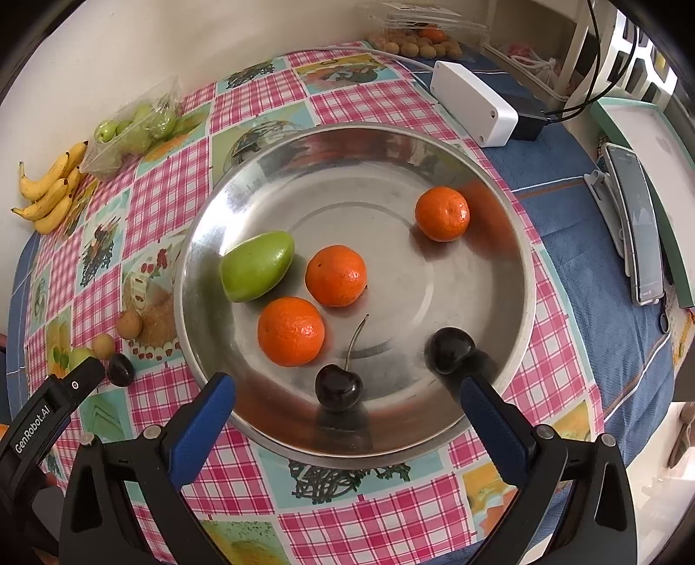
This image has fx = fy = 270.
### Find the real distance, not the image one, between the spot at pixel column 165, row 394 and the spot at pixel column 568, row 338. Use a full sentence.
The spot at pixel column 165, row 394 and the spot at pixel column 568, row 338 sit about 314 millimeters from each other.

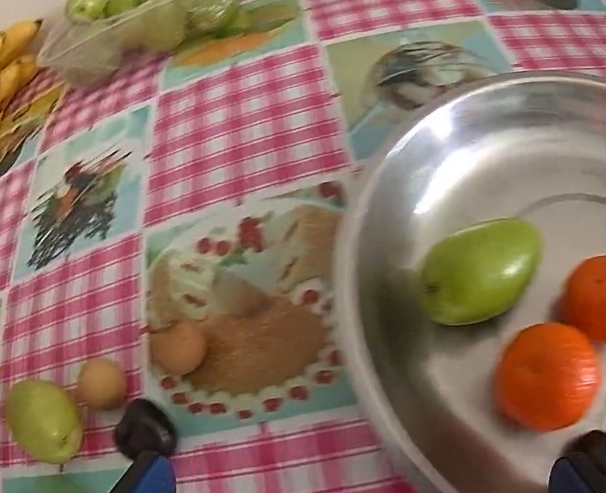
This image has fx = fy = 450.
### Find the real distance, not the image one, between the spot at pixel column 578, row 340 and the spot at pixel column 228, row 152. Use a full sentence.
The spot at pixel column 578, row 340 and the spot at pixel column 228, row 152 sit about 211 millimeters from each other.

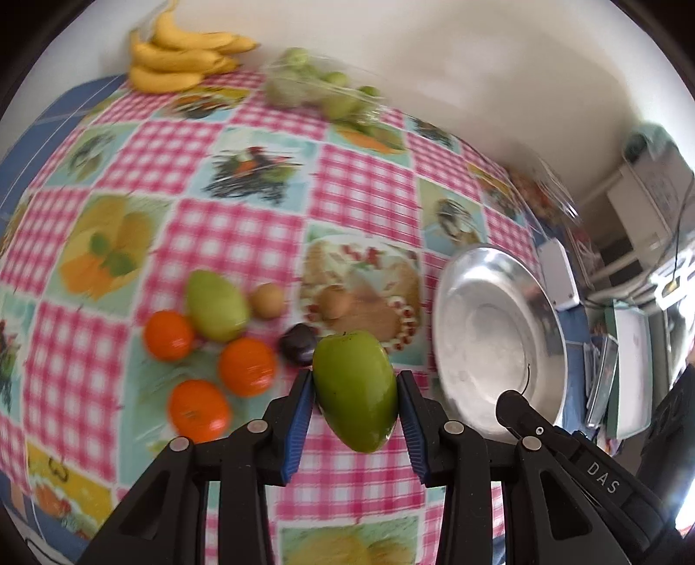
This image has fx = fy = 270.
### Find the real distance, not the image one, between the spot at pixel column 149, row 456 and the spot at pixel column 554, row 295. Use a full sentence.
The spot at pixel column 149, row 456 and the spot at pixel column 554, row 295 sit about 528 millimeters from each other.

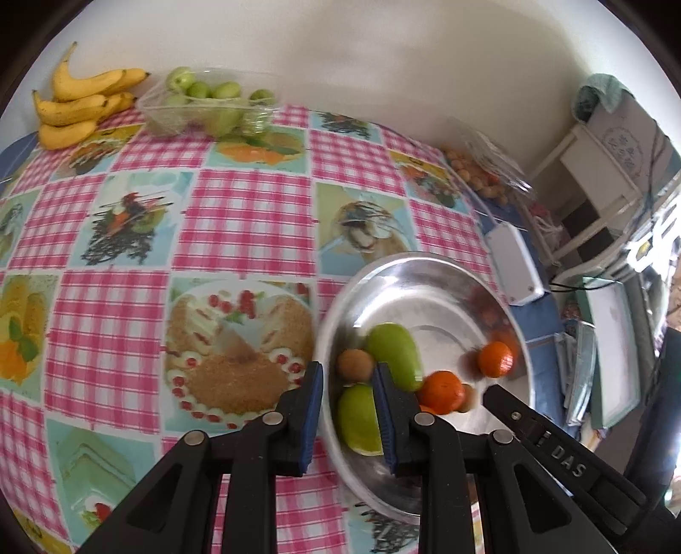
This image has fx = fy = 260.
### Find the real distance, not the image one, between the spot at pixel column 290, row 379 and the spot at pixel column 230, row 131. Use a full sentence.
The spot at pixel column 290, row 379 and the spot at pixel column 230, row 131 sit about 280 millimeters from each other.

